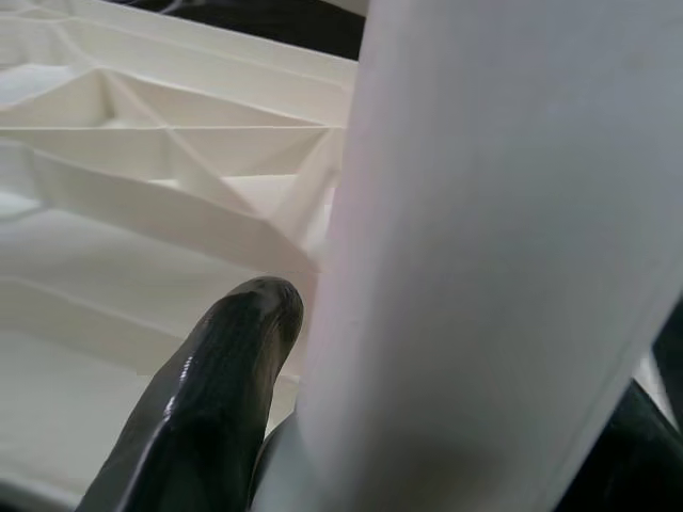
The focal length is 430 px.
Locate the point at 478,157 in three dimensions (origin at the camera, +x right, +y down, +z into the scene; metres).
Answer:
(0.016, -0.011, 0.049)

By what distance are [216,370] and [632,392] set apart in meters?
0.06

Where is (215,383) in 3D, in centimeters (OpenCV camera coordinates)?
(-1.7, 1.8, 5.8)

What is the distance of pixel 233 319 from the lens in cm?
6.8

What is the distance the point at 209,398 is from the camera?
0.06m

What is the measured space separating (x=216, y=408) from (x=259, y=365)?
0.01 meters

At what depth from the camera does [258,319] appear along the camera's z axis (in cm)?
7.0

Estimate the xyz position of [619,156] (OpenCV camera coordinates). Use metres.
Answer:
(0.030, -0.010, 0.046)

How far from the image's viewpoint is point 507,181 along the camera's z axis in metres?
0.05

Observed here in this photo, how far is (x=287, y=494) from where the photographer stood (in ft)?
0.20

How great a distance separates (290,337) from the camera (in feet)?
0.28

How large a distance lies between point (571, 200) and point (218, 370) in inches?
1.96

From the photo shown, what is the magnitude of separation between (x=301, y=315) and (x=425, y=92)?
0.06 metres

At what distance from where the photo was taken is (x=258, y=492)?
0.06 meters

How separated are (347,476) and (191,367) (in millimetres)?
26

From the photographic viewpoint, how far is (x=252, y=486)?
6.2 centimetres

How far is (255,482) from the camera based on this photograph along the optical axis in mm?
63
